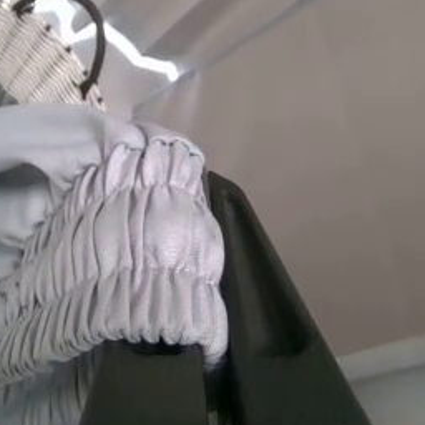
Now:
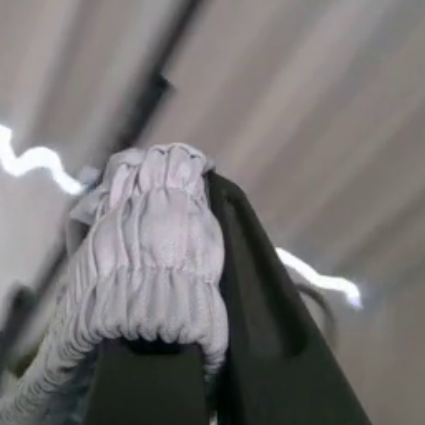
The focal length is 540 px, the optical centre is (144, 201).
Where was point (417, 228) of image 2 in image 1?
[243, 4]
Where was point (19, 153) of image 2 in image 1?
out of view
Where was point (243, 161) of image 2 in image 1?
out of view
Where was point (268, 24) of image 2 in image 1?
out of view
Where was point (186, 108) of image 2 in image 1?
out of view
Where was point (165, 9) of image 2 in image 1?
out of view
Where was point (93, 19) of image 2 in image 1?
out of view
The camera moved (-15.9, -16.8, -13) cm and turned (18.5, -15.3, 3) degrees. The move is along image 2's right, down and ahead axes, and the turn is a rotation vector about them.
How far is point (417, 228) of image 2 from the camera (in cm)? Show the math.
Match in image 1: (243, 4)
Lens distortion: small
Without the rotation = (243, 4) rotated by (-18.5, 15.3, -3) degrees = (386, 170)
Shift in y = 170 − 228 = -58 px
Pixels from centre = 170 − 201 = -31 px
Depth = (focal length × move down − pixels from centre × move ahead) / shift = (540 × (-16.8) − (-31) × (-13)) / (-58) = (-9072 − 403) / (-58) = -9475 / (-58) = 163.4 cm
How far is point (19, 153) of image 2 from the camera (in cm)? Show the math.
Match in image 1: out of view, so can't triangulate
Estimated depth ≈ 150.2 cm
